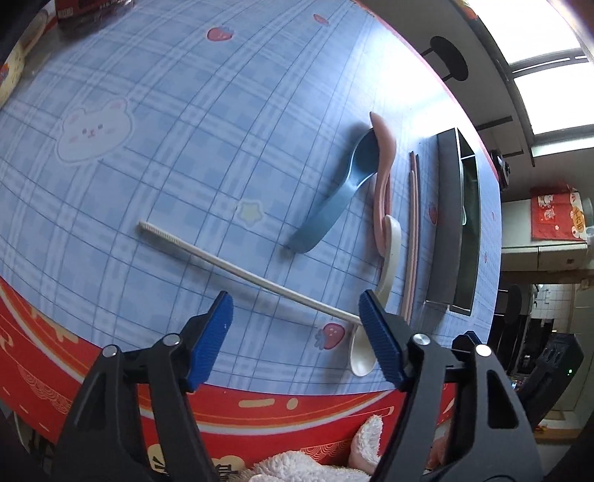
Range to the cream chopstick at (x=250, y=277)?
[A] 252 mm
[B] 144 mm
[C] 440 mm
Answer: B
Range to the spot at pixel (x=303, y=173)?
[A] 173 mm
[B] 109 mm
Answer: A
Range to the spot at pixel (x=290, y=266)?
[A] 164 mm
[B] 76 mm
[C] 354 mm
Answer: A
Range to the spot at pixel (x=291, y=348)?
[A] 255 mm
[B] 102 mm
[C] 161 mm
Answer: C
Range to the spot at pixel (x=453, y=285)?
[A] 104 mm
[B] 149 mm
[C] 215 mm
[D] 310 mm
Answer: C
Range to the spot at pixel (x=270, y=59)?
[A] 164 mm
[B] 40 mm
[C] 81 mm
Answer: A
